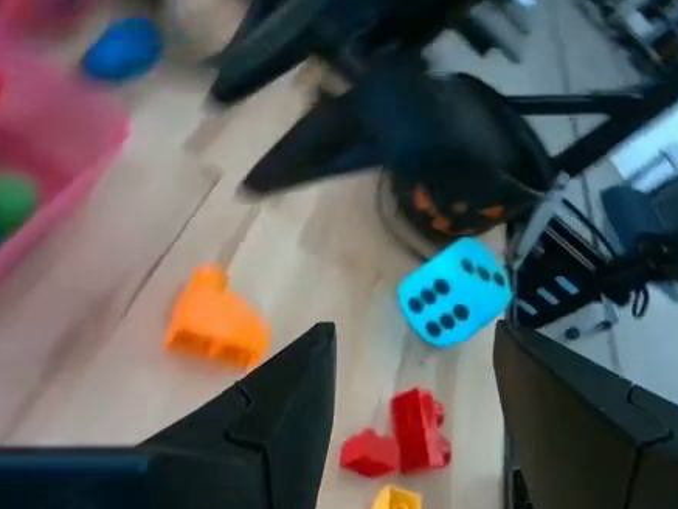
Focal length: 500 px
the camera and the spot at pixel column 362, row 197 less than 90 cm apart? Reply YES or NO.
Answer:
YES
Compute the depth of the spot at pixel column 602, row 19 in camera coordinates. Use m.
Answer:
Depth: 4.932 m.
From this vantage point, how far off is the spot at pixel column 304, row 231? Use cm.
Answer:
Roughly 48.1 cm from the viewpoint.
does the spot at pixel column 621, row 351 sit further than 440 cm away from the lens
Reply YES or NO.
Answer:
NO
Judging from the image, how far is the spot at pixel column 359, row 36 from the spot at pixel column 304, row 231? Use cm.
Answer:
I'd say 27.8 cm.
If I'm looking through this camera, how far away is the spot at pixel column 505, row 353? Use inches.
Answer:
Depth: 3.8 in.
